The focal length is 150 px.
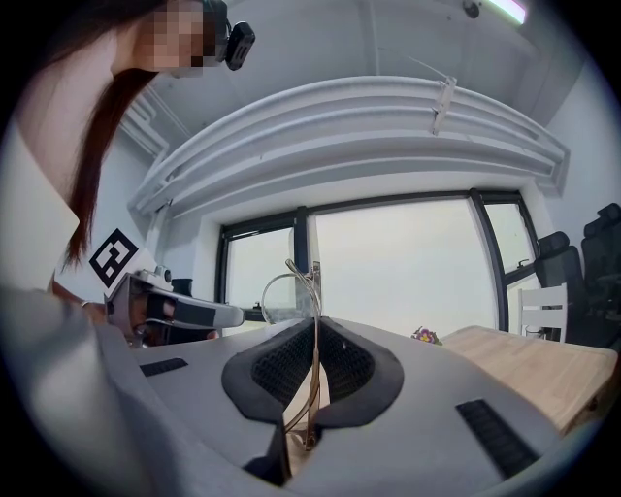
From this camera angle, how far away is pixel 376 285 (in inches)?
41.25

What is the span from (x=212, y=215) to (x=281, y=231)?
0.706 meters

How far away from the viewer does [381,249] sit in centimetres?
110.7

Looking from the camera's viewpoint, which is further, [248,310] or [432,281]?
[248,310]

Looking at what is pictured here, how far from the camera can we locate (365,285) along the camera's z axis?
3.506ft

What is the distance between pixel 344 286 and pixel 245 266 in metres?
0.921

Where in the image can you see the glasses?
(288, 290)

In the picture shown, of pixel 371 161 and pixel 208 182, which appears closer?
pixel 371 161

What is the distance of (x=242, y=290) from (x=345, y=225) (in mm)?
1121

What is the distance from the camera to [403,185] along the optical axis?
100.9 cm

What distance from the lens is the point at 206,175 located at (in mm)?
948

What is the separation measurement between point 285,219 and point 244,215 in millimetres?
418

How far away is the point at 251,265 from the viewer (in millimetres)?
1295

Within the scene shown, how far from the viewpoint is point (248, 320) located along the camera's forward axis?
1.139 meters

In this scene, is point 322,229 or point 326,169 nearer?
point 326,169

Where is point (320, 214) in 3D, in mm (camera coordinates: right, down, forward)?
(46, -297, 1295)

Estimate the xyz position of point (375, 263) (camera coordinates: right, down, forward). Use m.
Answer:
(0.472, 0.129, 1.092)

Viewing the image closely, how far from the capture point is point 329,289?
112.5 centimetres
